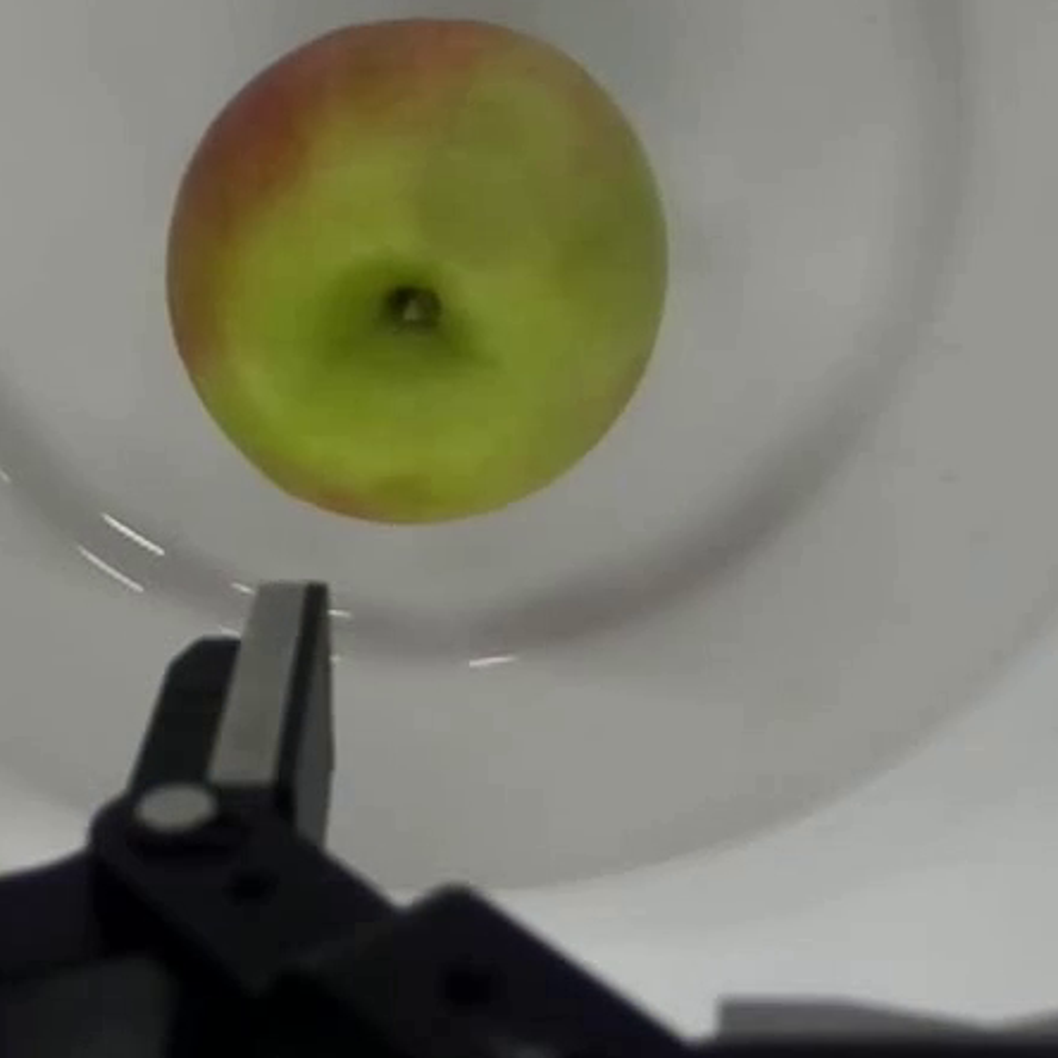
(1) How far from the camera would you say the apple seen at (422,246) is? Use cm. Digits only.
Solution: 20.3
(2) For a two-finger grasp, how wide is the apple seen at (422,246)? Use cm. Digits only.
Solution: 6.6
